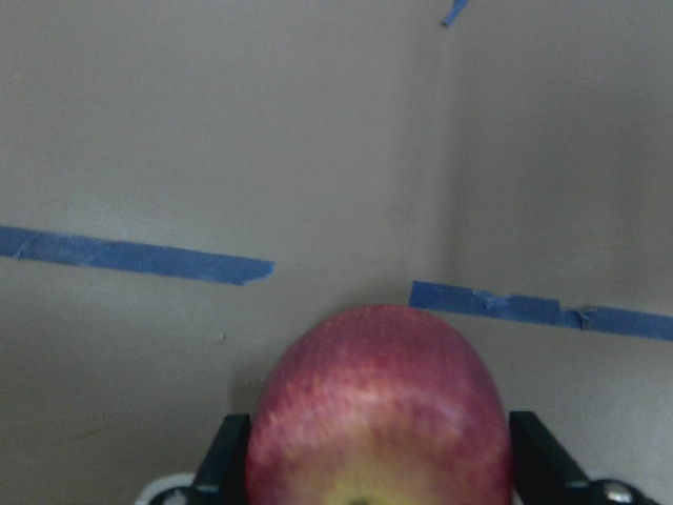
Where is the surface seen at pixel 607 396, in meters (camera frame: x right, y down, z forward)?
(0.104, 0.055, 0.189)

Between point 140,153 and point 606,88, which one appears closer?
point 140,153

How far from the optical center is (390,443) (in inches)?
4.60

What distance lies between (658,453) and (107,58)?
0.252 metres

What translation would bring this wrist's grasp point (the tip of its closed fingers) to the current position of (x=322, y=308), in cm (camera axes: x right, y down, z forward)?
(-1.9, -3.8, 1.4)

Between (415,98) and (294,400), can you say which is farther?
(415,98)

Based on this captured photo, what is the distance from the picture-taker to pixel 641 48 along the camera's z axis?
18.7 centimetres

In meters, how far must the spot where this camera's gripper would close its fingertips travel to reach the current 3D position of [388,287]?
0.049

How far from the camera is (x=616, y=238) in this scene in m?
0.187

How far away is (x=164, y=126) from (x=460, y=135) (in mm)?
104

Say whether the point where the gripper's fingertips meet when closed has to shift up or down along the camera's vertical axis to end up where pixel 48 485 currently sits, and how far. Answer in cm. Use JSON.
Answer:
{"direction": "down", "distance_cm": 2.1}

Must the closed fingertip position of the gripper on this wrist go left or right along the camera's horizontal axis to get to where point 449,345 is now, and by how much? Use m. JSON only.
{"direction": "right", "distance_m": 0.020}

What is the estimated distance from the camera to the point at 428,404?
0.399 feet

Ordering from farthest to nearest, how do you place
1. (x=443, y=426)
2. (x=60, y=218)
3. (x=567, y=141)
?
1. (x=567, y=141)
2. (x=60, y=218)
3. (x=443, y=426)

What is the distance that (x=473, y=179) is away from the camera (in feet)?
0.590

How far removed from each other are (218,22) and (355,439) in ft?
0.462

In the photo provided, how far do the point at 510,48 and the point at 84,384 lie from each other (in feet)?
0.632

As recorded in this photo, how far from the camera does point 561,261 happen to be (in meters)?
0.185

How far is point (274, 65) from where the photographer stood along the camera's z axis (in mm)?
170

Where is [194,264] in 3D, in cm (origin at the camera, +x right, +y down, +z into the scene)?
(-5.0, 0.3, 16.8)

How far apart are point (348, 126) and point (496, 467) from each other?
4.61 inches

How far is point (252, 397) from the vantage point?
0.172 m

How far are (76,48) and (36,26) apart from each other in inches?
0.56

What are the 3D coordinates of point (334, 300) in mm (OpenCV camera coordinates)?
(-2, 16, 175)

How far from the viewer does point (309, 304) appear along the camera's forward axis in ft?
0.570

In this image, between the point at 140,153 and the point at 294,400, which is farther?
the point at 140,153

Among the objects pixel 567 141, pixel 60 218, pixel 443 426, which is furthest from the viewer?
pixel 567 141
